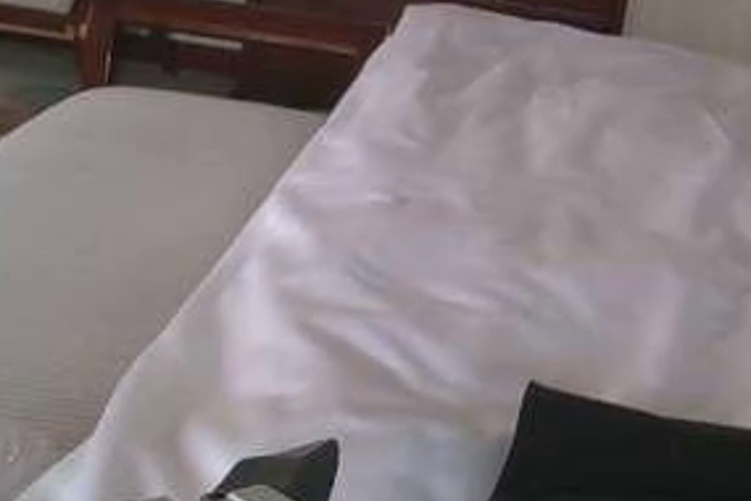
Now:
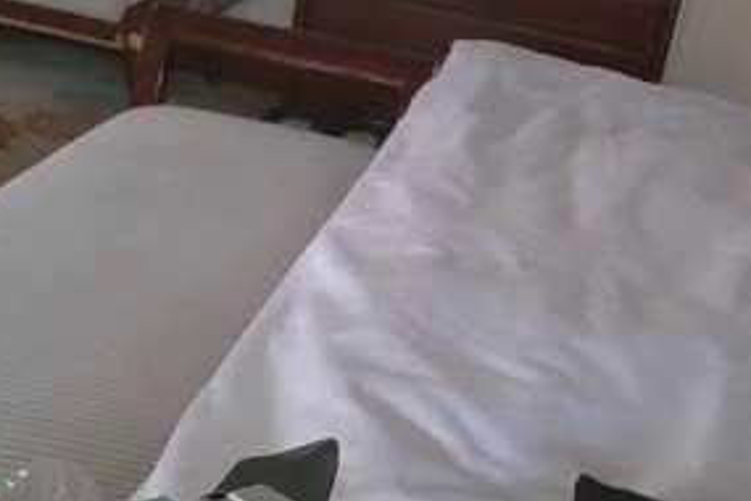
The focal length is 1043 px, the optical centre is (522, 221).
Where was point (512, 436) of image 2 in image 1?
[463, 360]
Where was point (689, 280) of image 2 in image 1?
[644, 212]
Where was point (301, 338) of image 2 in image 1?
[253, 287]
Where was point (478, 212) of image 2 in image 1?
[430, 160]
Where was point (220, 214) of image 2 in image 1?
[174, 187]
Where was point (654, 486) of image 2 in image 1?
[610, 396]
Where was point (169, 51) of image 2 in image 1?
[117, 34]
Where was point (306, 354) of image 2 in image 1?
[258, 301]
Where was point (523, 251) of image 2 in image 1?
[475, 193]
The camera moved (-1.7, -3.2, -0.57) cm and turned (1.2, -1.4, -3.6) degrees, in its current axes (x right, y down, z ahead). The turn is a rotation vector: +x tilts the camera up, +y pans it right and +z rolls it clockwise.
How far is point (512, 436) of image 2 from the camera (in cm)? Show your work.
Match in image 1: (463, 360)
Lens distortion: small
Corrected for the turn = (463, 360) rotated by (-1.2, 1.4, 3.6) degrees = (479, 379)
Parallax in y = 379 - 436 = -57 px
Pixels from centre = 379 - 221 = 158 px
Depth = (focal length × move down - pixels from centre × move ahead) / parallax = (1043 × (-3.2) - 158 × (-0.57)) / (-57) = (-3337.6 - (-90.06)) / (-57) = -3247.54 / (-57) = 57.0 cm
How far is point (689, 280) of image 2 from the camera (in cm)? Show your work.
Match in image 1: (644, 212)
Lens distortion: small
Corrected for the turn = (644, 212) rotated by (-1.2, 1.4, 3.6) degrees = (670, 242)
Parallax in y = 242 - 280 = -38 px
Pixels from centre = 242 - 221 = 21 px
Depth = (focal length × move down - pixels from centre × move ahead) / parallax = (1043 × (-3.2) - 21 × (-0.57)) / (-38) = (-3337.6 - (-11.97)) / (-38) = -3325.63 / (-38) = 87.5 cm
